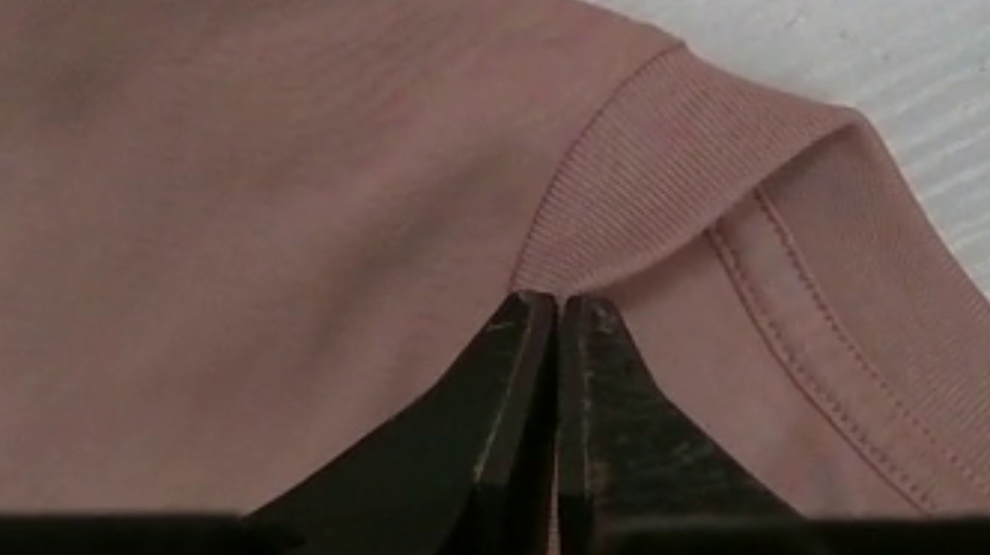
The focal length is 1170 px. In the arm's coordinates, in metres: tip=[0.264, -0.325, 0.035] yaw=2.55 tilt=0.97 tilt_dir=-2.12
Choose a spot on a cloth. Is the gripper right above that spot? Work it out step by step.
Cloth: at (87, 174)
Spot straight below the gripper: (572, 313)
Gap right in the picture: about -0.066 m
Gap up in the picture: about 0.019 m
Picture right, in the arm's axes = (cos(yaw), sin(yaw)) = (cos(2.55), sin(2.55)) = (-0.830, 0.558)
Picture up, in the arm's axes = (-sin(yaw), cos(yaw)) = (-0.558, -0.830)
Move = gap right * picture right + gap up * picture up = -0.066 * (-0.830, 0.558) + 0.019 * (-0.558, -0.830) = (0.044, -0.053) m
Target = tip + move = (0.264, -0.325) + (0.044, -0.053) = (0.308, -0.378) m
Length of the move = sqrt(0.044^2 + (-0.053)^2) = 0.069 m
Lined up (within 0.02 m)? 0.069 >= 0.02, so no
